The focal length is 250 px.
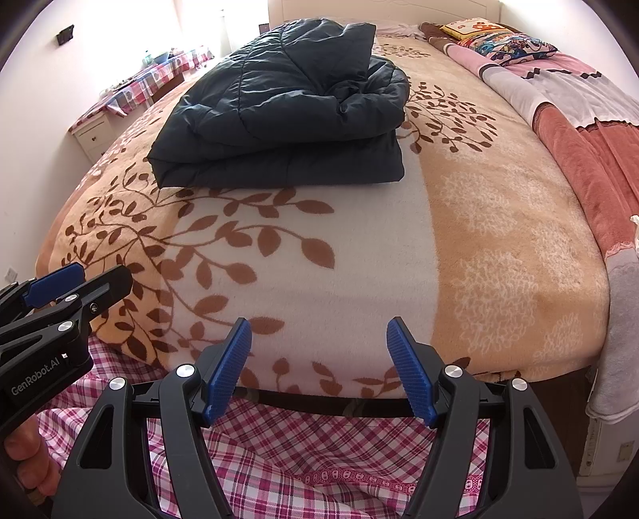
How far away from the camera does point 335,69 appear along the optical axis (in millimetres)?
196

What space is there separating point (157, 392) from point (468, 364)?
216 mm

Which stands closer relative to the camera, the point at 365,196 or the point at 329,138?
the point at 329,138

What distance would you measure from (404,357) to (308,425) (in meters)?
0.19

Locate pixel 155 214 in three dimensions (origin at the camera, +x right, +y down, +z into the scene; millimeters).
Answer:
(-188, -56, 238)

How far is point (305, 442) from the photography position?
20.8cm

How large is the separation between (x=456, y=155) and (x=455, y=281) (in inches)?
7.67

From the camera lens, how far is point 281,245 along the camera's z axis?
0.677ft

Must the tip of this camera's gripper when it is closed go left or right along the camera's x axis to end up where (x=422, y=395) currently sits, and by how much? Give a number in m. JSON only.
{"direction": "right", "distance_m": 0.034}

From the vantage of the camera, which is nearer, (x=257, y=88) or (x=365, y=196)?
(x=257, y=88)

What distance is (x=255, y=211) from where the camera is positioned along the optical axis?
8.95 inches

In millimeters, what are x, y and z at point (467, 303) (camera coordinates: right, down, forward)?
(124, 34, 177)

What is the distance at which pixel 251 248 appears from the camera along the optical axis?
0.677 ft

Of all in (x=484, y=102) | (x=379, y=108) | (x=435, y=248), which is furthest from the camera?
(x=484, y=102)

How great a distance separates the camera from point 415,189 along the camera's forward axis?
23.7cm

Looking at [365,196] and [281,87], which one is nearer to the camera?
[281,87]

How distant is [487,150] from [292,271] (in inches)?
13.46

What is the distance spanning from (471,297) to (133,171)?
1.607 ft

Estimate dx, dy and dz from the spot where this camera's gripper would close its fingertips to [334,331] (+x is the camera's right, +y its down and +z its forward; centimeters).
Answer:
(1.1, 1.5, 5.1)

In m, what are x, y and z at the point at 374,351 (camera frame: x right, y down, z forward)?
(0.042, 0.067, 0.175)

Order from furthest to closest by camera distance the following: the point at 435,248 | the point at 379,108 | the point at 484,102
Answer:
1. the point at 484,102
2. the point at 435,248
3. the point at 379,108

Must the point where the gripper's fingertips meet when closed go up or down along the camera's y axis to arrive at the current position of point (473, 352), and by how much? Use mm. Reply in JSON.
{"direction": "down", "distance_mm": 39}

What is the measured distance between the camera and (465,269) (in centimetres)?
18.8

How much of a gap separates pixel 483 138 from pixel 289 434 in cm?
49.8

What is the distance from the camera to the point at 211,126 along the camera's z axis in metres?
0.18

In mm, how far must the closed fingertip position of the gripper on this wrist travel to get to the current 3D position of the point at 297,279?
70

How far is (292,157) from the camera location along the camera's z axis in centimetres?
21.7
